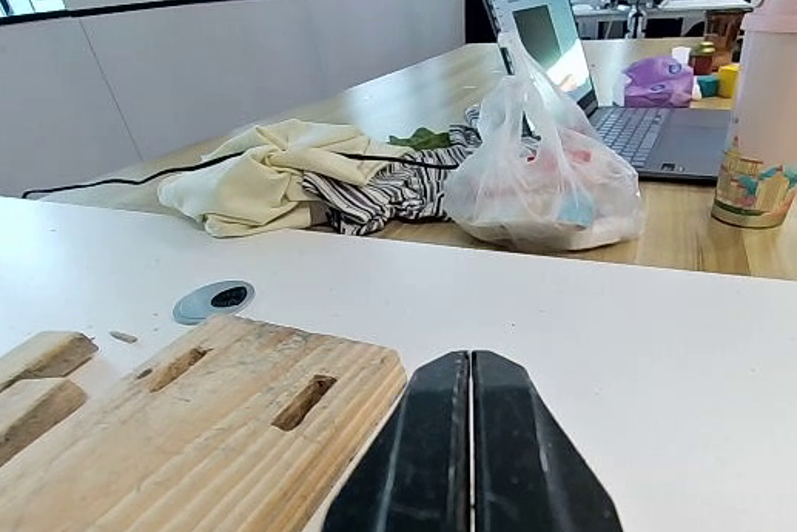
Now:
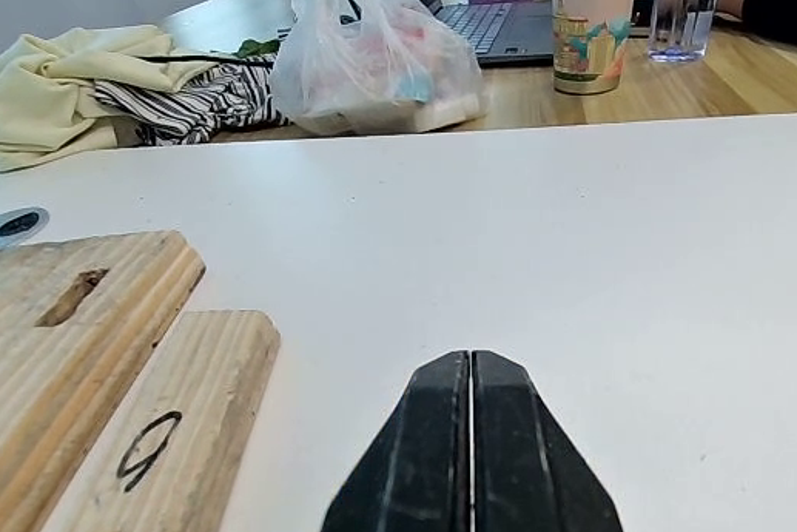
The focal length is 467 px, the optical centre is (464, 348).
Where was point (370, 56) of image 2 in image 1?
[541, 180]
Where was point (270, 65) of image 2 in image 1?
[444, 167]
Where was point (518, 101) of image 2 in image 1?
[672, 224]
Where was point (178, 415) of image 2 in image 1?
out of view
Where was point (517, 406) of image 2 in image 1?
on the gripper
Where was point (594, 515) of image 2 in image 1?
on the gripper
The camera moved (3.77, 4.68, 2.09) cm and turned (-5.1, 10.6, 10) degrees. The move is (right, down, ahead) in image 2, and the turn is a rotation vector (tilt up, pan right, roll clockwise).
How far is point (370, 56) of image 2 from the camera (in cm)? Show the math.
Match in image 1: (541, 180)
Lens distortion: small
Without the rotation = (541, 180) rotated by (5.1, -10.6, -10) degrees = (421, 129)
Parallax in y = 129 - 56 = 73 px
Pixels from centre = 129 - 348 = -219 px
Depth = (focal length * move down - pixels from centre * move ahead) / parallax = (467 * 4.68 - (-219) * 2.09) / 73 = (2185.56 - (-457.71)) / 73 = 2643.27 / 73 = 36.2 cm
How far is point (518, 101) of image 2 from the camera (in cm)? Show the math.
Match in image 1: (672, 224)
Lens distortion: small
Without the rotation = (672, 224) rotated by (5.1, -10.6, -10) degrees = (553, 161)
Parallax in y = 161 - 101 = 60 px
Pixels from centre = 161 - 348 = -187 px
Depth = (focal length * move down - pixels from centre * move ahead) / parallax = (467 * 4.68 - (-187) * 2.09) / 60 = (2185.56 - (-390.83)) / 60 = 2576.39 / 60 = 42.9 cm
